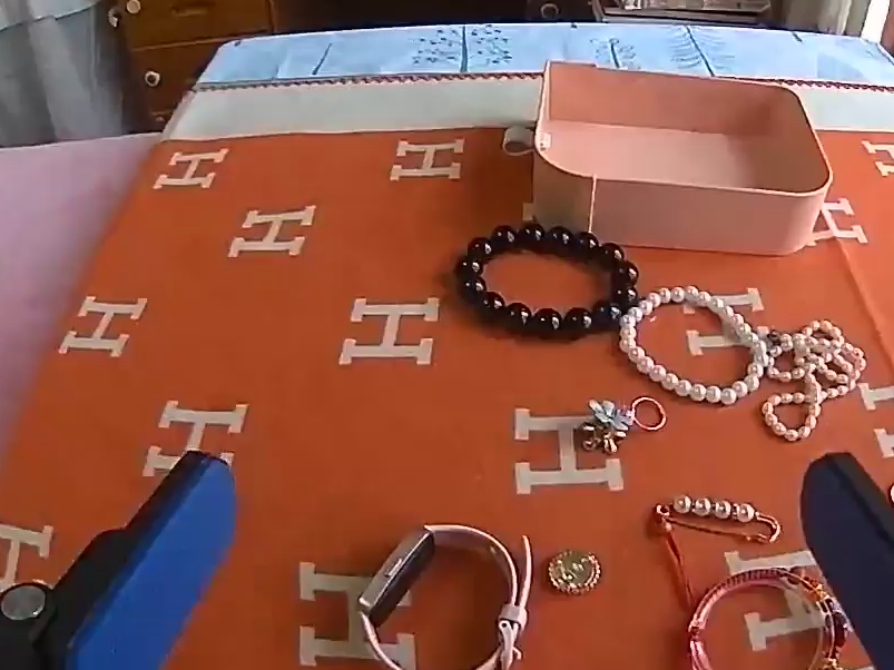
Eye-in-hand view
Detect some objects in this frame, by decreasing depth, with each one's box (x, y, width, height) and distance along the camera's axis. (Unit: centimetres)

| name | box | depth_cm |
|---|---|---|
| pink plastic box | [534, 61, 297, 194] | 53.4 |
| black bead bracelet | [454, 221, 185, 120] | 44.1 |
| white pearl bracelet | [619, 286, 150, 119] | 38.9 |
| gold round button | [547, 550, 54, 44] | 27.5 |

